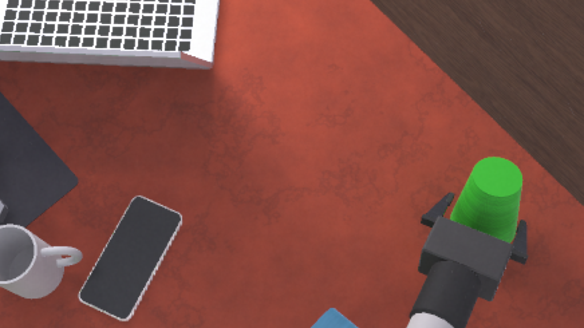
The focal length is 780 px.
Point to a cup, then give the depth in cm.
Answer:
(490, 198), 86.3 cm

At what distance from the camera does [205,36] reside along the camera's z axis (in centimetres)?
109.1

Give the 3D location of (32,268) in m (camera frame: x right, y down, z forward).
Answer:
(-0.295, 0.119, 0.910)

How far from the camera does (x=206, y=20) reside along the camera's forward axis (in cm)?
110.0

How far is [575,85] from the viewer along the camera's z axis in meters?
1.94

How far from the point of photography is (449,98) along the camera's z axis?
1.05m

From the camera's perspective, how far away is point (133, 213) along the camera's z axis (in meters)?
1.01

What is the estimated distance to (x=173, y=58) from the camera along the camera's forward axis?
2.885 ft

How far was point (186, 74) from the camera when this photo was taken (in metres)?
1.09

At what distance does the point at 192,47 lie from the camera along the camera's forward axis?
1.09 meters
